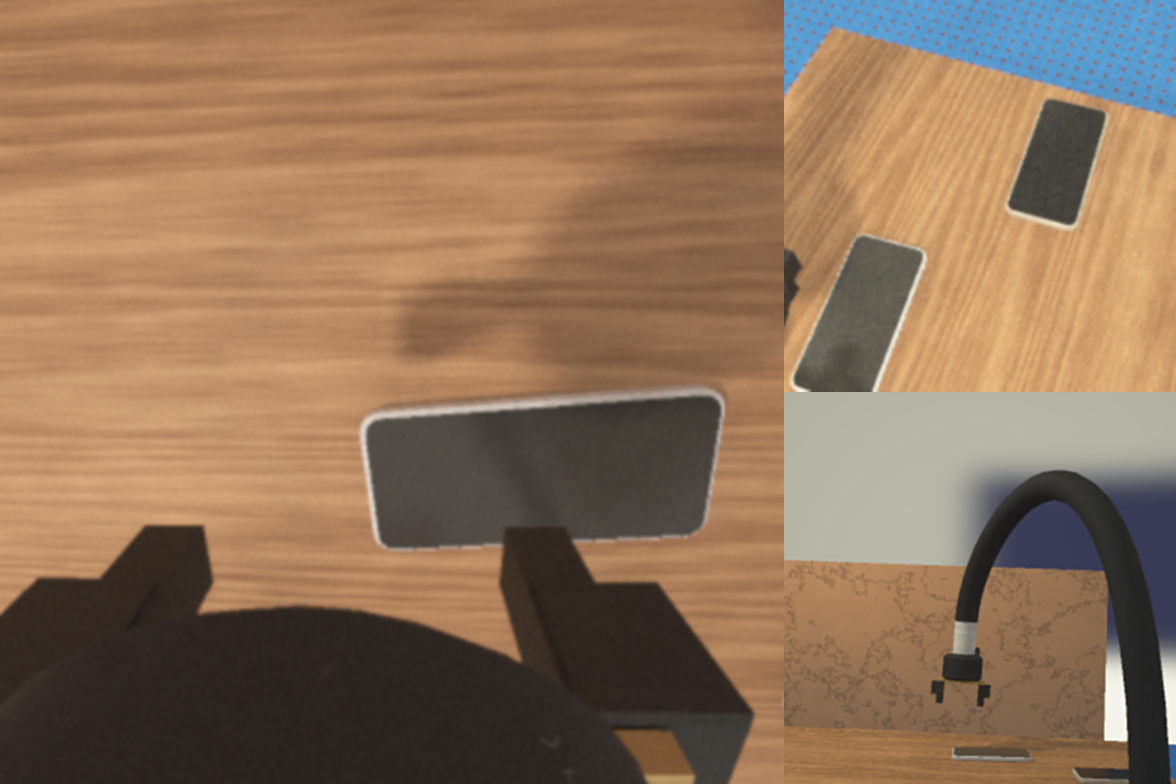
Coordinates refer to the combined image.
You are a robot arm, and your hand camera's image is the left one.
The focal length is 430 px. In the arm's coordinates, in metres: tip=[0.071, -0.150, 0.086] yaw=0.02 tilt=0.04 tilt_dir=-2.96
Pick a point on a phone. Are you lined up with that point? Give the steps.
Phone: at (542, 468)
Spot straight below the gripper: (382, 403)
Gap right in the image ~ 0.070 m
Gap up in the image ~ -0.025 m
Image right, in the arm's axes = (cos(yaw), sin(yaw)) = (cos(0.02), sin(0.02)) = (1.000, 0.020)
Image up, in the arm's axes = (-sin(yaw), cos(yaw)) = (-0.020, 1.000)
Move = gap right * image right + gap up * image up = 0.070 * (1.000, 0.020) + (-0.025) * (-0.020, 1.000) = (0.071, -0.024) m
Target = tip + move = (0.071, -0.150) + (0.071, -0.024) = (0.142, -0.174) m
Distance to move = sqrt(0.071**2 + (-0.024)**2) = 0.075 m
Lined up (within 0.02 m)? 0.075 >= 0.02, so no
